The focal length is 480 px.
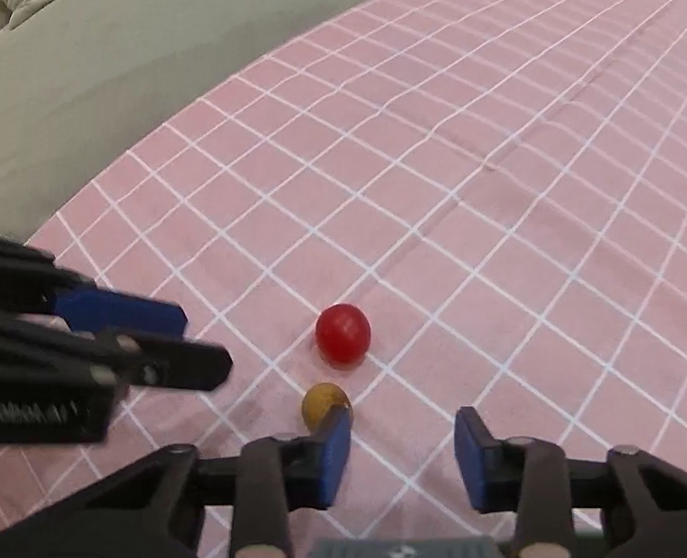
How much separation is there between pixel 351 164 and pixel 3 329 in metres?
0.241

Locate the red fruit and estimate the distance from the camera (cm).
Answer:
[344, 334], 23.0 cm

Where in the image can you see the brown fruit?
[324, 402]

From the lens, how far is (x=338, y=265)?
271 mm

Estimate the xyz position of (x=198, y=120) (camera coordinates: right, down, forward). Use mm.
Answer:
(-118, -125, 360)

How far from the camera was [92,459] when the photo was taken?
224 mm

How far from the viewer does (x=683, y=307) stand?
23.0 centimetres

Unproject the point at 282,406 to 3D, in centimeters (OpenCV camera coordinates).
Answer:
(-3.1, 6.2, 23.0)

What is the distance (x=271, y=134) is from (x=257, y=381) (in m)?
0.184

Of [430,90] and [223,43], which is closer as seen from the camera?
[430,90]

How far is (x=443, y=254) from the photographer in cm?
26.7

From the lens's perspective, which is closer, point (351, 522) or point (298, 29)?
point (351, 522)

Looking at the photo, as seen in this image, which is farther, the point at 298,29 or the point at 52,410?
the point at 298,29

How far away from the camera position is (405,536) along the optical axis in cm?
19.0

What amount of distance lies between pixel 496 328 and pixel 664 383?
0.098m

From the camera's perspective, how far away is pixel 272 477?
0.257 feet

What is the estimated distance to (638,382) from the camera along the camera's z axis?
212mm

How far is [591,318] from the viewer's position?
0.771 feet

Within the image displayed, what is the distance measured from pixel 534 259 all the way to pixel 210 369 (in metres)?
0.184
